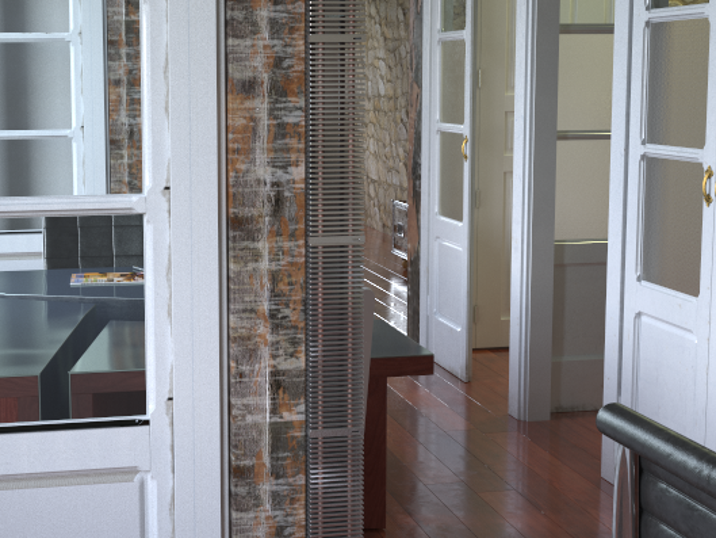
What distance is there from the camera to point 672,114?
3.87m

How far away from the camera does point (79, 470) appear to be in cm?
238

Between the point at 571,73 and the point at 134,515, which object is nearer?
the point at 134,515

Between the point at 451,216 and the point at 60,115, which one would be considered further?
the point at 451,216

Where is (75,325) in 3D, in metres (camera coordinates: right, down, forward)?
(-0.56, 0.11, 2.34)

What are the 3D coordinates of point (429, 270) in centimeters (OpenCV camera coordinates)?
(35, 0, 606)

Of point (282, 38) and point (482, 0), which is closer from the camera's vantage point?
point (282, 38)

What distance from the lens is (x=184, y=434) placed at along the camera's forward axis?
241 cm

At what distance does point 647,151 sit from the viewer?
3.99m

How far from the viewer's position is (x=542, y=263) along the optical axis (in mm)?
4961

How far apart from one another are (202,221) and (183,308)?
0.18m

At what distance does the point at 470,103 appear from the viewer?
215 inches

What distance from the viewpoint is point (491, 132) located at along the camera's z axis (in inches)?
242

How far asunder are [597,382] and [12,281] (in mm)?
3404

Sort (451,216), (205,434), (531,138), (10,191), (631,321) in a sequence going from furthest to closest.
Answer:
(451,216), (531,138), (631,321), (205,434), (10,191)

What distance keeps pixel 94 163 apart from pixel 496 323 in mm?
4222

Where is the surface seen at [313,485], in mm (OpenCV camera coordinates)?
(-93, 441, 2467)

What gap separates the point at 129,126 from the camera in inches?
91.1

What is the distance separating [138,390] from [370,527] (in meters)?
1.59

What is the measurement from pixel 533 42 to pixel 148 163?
281cm

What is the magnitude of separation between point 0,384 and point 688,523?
4.67 feet

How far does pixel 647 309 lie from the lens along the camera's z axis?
4039mm

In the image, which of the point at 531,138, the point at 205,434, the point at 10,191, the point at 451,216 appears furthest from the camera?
the point at 451,216
